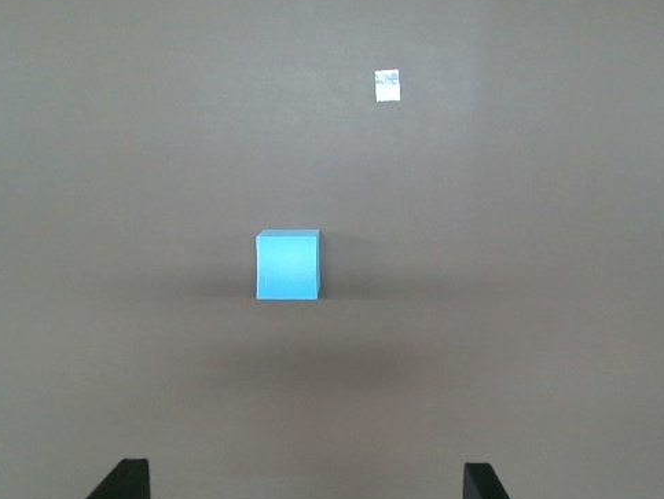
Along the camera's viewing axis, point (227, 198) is 21.8 inches out.
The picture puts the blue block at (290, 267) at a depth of 19.8 inches.
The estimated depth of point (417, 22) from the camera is 20.7 inches.
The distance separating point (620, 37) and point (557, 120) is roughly 3.9 inches.
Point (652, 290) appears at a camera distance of 22.3 inches.
